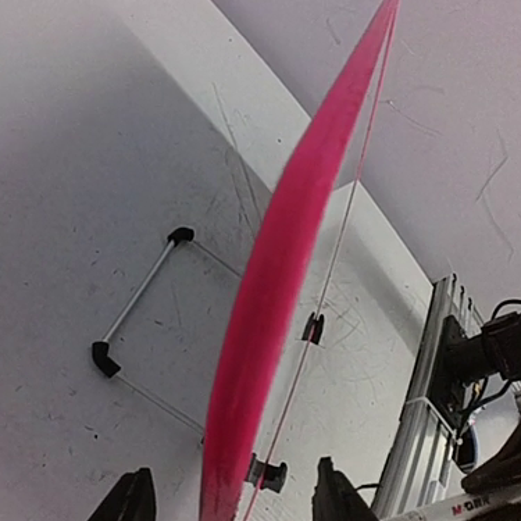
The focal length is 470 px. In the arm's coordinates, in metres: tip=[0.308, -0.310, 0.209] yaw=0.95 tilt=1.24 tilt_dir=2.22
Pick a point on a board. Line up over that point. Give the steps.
Board: pixel (264, 307)
Going straight down, the gripper lands at: (6, 518)
Error right in the image ≈ -0.040 m (measured in the arm's xy plane; from this camera angle, the point appears right of the landing spot)
Error up in the image ≈ 0.006 m
Image right, in the arm's axes = (cos(yaw), sin(yaw)) = (cos(0.95), sin(0.95)) = (0.582, 0.813)
Image up, in the arm's axes = (-sin(yaw), cos(yaw)) = (-0.813, 0.582)
Move = error right × image right + error up × image up = -0.040 × (0.582, 0.813) + 0.006 × (-0.813, 0.582) = (-0.028, -0.029) m
Goal = tip + move = (0.308, -0.310) + (-0.028, -0.029) = (0.280, -0.339) m
Length of the move = √((-0.028)² + (-0.029)²) = 0.040 m
Lined up before moving (within 0.02 m)? 0.040 ≥ 0.02, so no
